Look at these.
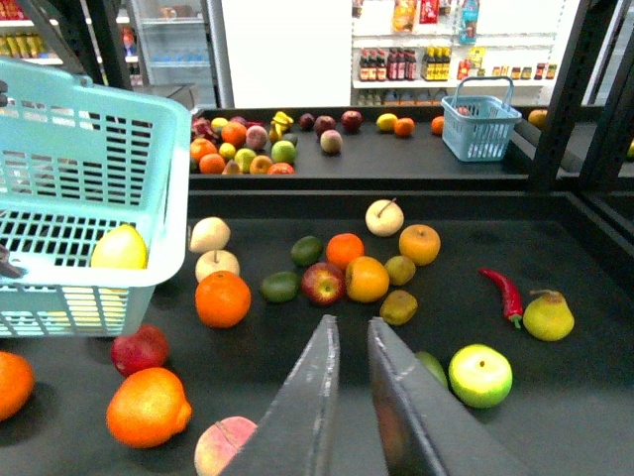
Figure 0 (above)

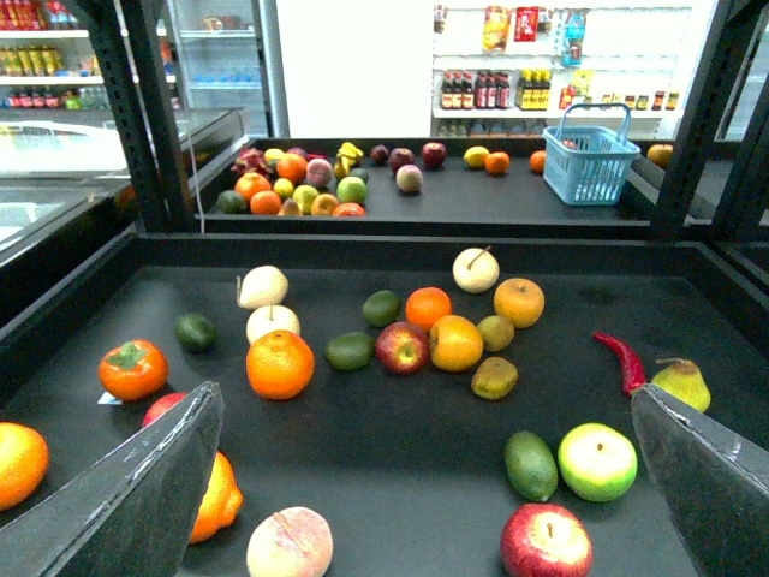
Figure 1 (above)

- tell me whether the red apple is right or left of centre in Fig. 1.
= right
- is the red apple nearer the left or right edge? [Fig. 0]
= left
